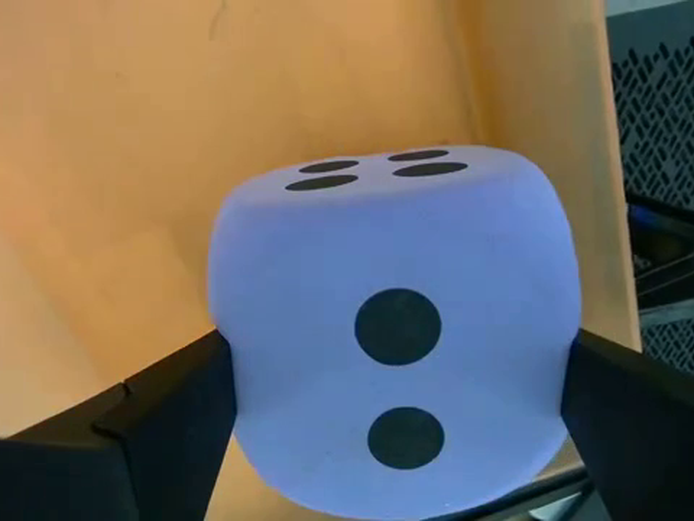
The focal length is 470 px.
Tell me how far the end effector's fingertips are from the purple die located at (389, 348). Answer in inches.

0.7 in

